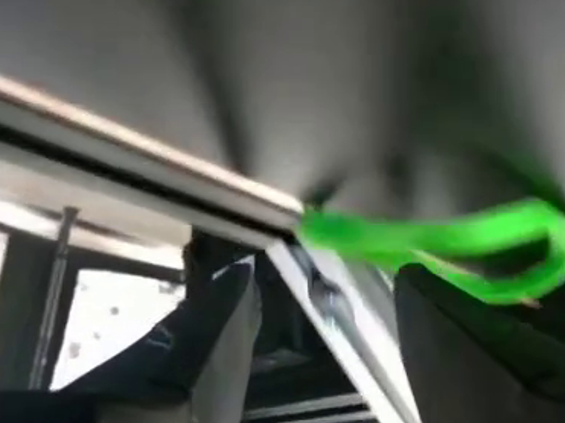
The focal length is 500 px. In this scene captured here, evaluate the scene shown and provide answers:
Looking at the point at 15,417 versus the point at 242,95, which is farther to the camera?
the point at 242,95

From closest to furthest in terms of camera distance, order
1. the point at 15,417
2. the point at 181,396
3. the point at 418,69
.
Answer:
the point at 15,417
the point at 181,396
the point at 418,69

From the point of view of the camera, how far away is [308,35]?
7.7 centimetres

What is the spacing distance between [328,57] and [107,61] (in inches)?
1.45

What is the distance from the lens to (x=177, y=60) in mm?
83

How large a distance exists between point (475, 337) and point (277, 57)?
0.053m

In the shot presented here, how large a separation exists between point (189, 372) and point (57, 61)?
56mm

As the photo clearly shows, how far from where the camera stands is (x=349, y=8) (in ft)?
0.236

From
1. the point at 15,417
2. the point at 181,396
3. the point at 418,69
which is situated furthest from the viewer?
the point at 418,69

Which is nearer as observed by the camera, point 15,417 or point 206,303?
point 15,417

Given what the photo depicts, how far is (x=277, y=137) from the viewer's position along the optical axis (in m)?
0.101

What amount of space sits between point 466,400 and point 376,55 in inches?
2.18

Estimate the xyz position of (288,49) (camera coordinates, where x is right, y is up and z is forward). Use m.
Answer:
(0.001, 0.026, 0.080)

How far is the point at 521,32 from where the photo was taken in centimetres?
7.5

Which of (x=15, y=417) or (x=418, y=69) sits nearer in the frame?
(x=15, y=417)

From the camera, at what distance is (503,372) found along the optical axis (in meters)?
0.064

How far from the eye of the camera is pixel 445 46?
78 millimetres

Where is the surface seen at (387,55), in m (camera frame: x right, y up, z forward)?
(0.017, 0.025, 0.080)

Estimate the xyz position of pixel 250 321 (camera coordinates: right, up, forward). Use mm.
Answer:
(-6, -21, 96)

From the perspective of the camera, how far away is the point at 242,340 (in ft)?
0.295

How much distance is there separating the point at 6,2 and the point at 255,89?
0.131 ft

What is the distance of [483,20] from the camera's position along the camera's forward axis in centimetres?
7.3

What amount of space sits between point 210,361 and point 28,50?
58 mm
